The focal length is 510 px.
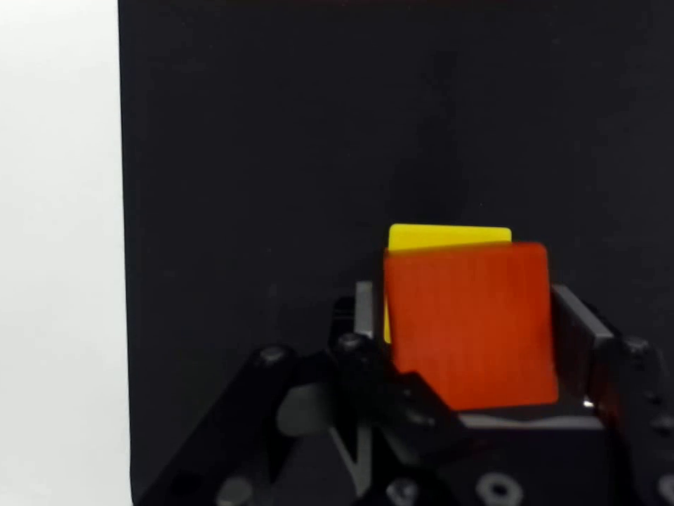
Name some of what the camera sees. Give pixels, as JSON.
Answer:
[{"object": "yellow block", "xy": [446, 235]}]

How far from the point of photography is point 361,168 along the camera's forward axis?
0.31 metres

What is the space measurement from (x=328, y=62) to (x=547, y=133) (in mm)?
136

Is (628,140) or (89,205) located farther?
(89,205)

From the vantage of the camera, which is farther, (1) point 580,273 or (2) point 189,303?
(2) point 189,303

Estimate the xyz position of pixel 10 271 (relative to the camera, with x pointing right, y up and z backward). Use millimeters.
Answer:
(-211, -12, -350)

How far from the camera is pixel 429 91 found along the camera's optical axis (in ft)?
0.99

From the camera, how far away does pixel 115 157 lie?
0.33 metres

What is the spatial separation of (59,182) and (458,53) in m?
0.26

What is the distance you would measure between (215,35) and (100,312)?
0.19m

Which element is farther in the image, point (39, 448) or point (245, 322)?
point (39, 448)

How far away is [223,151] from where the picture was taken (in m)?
0.32

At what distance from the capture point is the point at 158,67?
1.049 ft

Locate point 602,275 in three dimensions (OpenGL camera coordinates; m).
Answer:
(0.162, -0.014, -0.303)

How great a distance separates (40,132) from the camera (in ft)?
1.10

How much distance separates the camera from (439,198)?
309mm

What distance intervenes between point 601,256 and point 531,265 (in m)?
0.18

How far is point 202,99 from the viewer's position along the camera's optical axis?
0.32m
